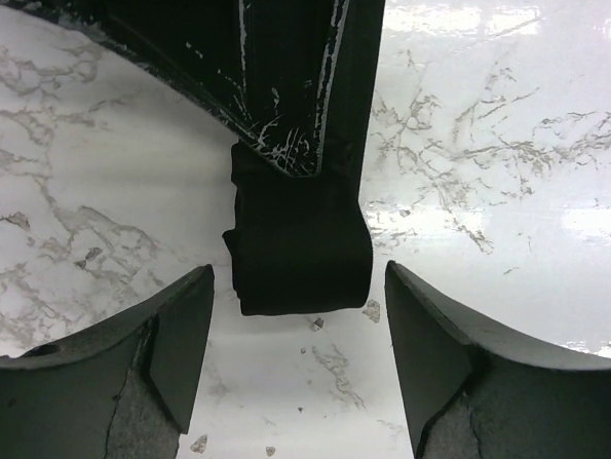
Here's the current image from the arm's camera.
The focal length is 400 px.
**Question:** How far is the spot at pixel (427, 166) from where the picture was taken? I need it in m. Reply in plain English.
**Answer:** About 0.163 m.

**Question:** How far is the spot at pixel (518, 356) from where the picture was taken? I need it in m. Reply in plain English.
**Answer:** About 0.068 m.

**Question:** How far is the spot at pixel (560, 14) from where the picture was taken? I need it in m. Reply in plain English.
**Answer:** About 0.151 m.

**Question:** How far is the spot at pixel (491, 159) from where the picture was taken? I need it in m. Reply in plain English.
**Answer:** About 0.163 m.

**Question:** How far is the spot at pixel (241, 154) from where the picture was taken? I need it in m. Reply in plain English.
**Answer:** About 0.141 m.

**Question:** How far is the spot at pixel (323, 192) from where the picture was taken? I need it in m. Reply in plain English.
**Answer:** About 0.143 m.

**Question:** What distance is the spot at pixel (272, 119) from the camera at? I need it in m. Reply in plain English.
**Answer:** 0.124 m from the camera.

